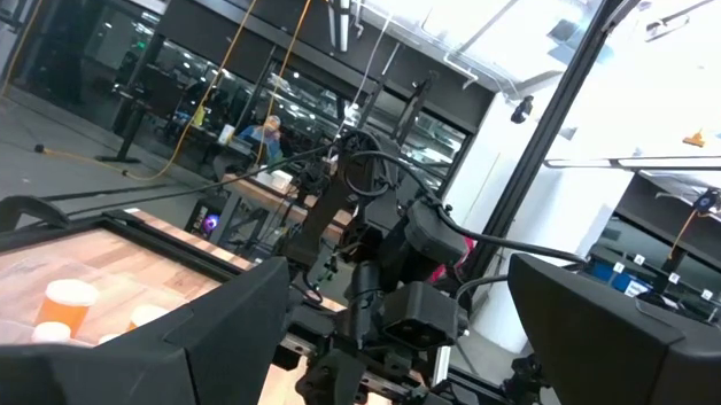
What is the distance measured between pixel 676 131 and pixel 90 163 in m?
5.409

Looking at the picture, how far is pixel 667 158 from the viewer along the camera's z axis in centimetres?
299.1

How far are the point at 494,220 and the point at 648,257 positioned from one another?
5042 mm

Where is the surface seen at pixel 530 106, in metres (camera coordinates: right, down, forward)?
(2.198, -1.244, 4.774)

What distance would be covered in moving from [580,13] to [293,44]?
2959mm

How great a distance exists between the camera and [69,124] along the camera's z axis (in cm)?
427.5

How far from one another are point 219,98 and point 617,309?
463.4 centimetres

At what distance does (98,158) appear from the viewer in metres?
3.907

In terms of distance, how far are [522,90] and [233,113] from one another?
11.591 ft

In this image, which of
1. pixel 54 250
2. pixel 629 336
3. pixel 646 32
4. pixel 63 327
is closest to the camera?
pixel 629 336

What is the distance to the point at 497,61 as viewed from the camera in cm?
439.9

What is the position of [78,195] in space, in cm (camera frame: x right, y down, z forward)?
(-219.1, -5.4, 287.9)

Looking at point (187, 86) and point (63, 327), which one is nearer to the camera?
point (63, 327)

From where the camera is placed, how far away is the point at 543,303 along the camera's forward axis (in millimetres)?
88

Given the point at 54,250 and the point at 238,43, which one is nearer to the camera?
the point at 54,250

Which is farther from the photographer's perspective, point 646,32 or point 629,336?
point 646,32

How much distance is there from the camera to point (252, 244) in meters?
2.789

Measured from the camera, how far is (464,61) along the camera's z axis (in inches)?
183.19

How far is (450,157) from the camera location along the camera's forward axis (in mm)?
4826

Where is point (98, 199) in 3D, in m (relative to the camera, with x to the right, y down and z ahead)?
(-2.131, -0.028, 3.009)

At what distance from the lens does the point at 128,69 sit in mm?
4277

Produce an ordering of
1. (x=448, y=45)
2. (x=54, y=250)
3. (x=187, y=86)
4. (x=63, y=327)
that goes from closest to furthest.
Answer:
1. (x=63, y=327)
2. (x=54, y=250)
3. (x=187, y=86)
4. (x=448, y=45)

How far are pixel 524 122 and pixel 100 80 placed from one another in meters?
5.139
